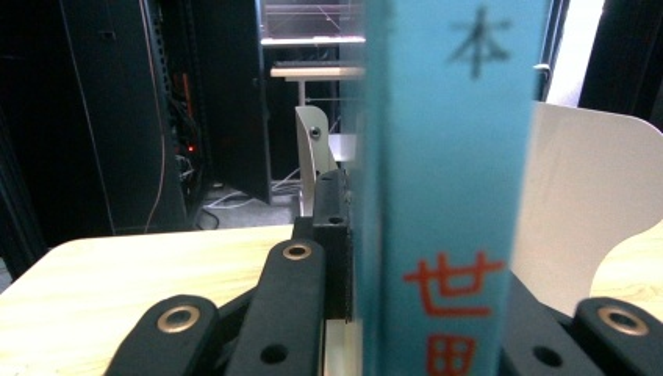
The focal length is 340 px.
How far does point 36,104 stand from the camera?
3.710ft

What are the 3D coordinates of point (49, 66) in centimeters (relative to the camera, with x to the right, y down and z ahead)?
(-93.0, -40.1, 111.1)

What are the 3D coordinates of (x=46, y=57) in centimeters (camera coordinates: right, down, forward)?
(-93.3, -42.9, 110.4)

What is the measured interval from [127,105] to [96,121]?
0.401ft

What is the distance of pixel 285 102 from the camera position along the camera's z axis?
5.935 ft

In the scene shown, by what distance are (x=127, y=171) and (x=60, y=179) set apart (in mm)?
227

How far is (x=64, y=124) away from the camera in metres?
1.162

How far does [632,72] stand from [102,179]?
1.856 metres

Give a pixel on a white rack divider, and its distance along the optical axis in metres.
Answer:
[582, 204], 0.245 metres

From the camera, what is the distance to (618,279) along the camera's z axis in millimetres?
333

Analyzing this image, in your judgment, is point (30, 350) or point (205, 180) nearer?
point (30, 350)

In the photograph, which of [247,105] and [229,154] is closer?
[247,105]

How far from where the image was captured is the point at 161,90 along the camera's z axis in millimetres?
1216

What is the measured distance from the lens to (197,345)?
54 millimetres

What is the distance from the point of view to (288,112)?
6.023 ft

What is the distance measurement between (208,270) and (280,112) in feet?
5.104

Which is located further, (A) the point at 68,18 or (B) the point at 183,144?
(B) the point at 183,144

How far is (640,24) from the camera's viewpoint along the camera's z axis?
41.00 inches
